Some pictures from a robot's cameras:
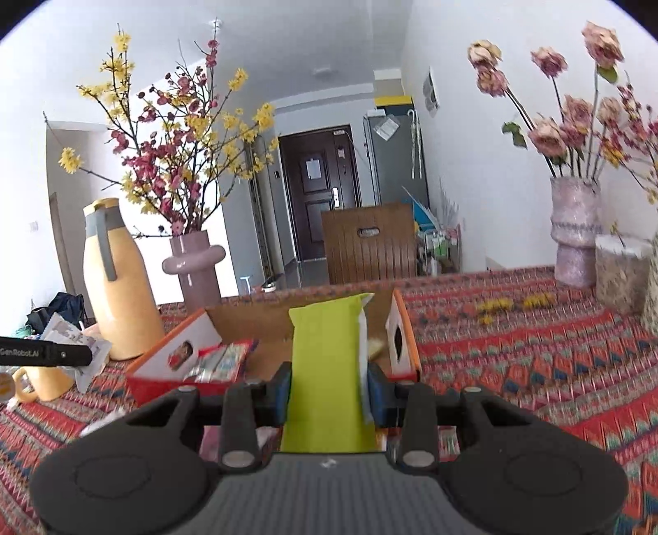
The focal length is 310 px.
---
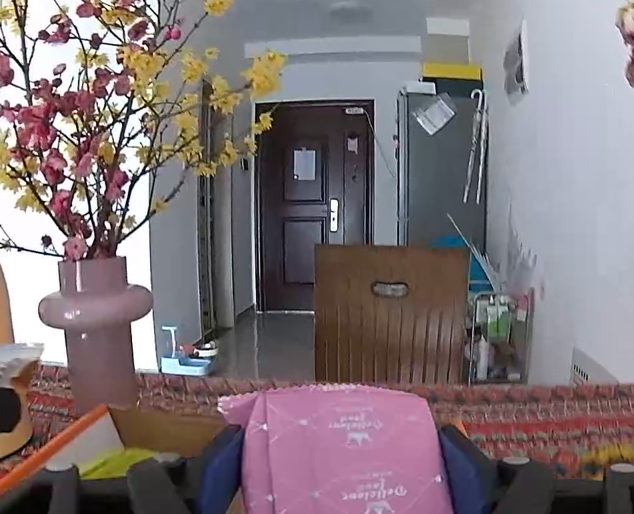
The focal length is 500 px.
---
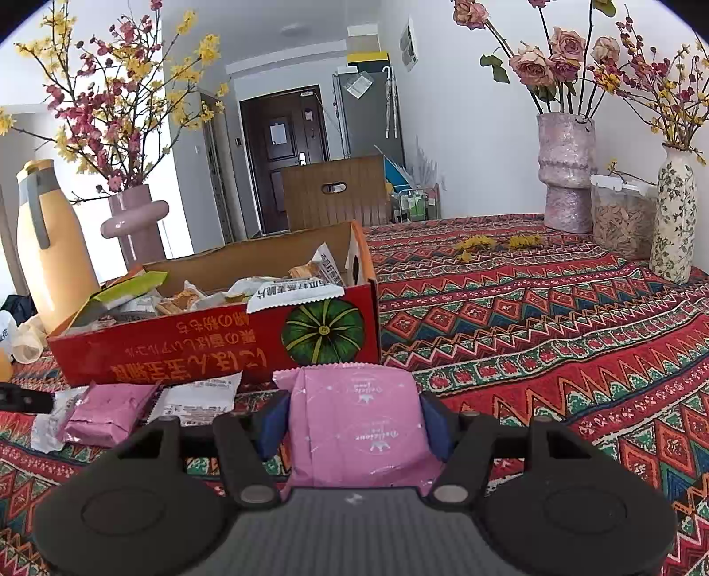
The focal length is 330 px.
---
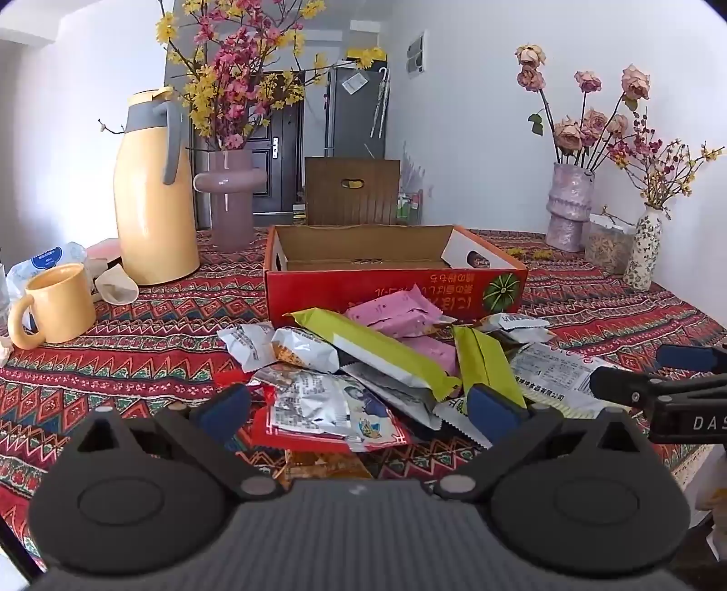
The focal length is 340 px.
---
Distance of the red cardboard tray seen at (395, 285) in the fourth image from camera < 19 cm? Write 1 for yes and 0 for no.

0

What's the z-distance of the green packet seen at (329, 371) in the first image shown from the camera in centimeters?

12.3

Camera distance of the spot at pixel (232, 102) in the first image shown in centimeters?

290.3

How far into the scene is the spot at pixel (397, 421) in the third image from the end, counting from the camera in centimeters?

11.5

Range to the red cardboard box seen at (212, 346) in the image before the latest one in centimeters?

22.6

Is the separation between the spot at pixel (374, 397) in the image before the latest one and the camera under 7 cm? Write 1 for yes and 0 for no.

0

